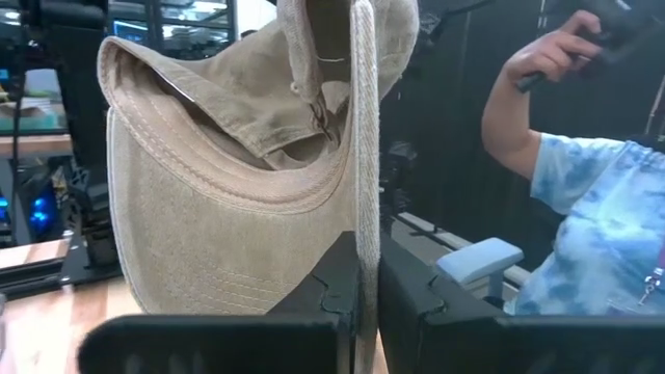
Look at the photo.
depth of point (602,254): 59.3 cm
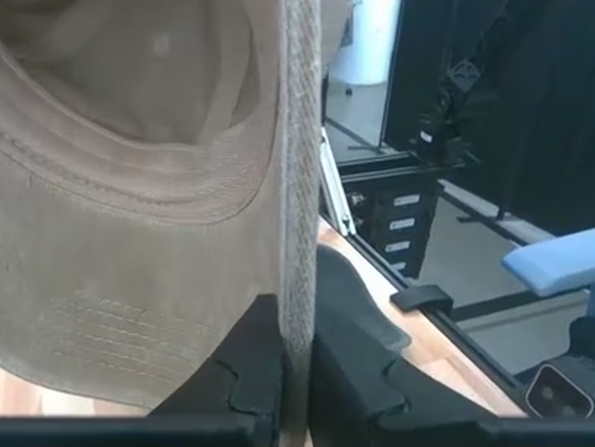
depth of point (521,85): 236.6 cm
